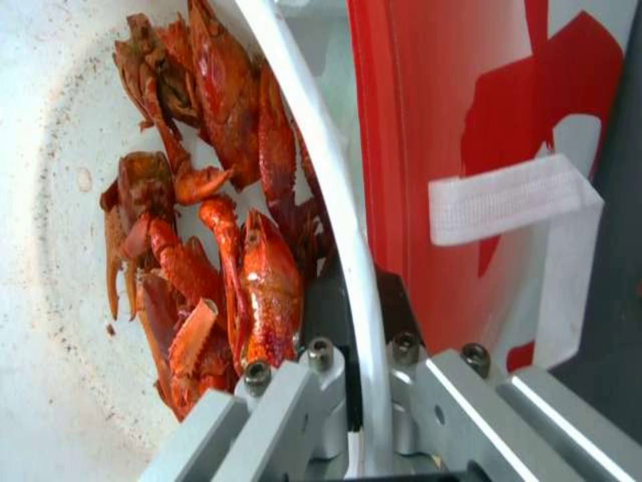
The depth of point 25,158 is 17 cm.
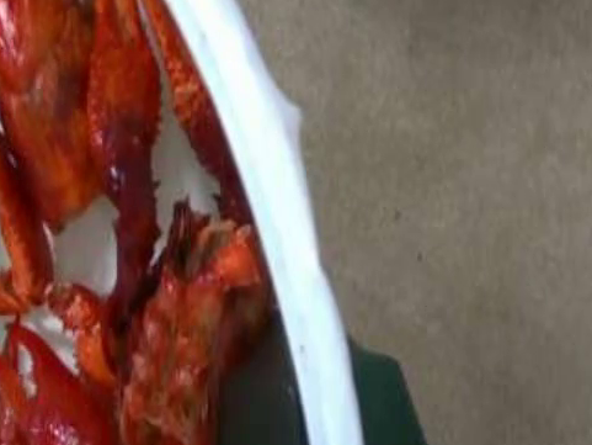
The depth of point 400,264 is 76 cm.
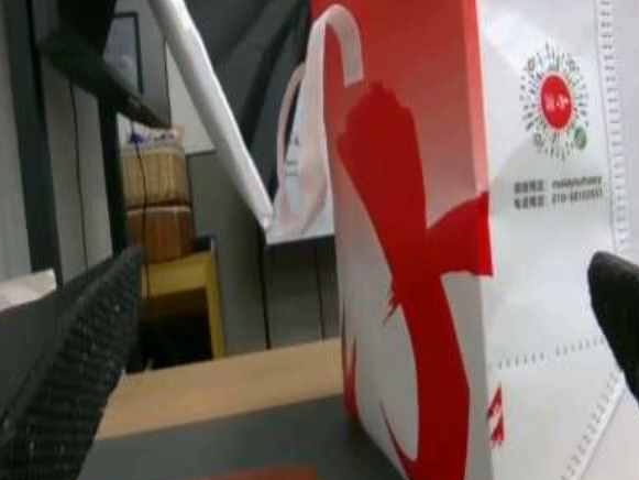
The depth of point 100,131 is 135 cm.
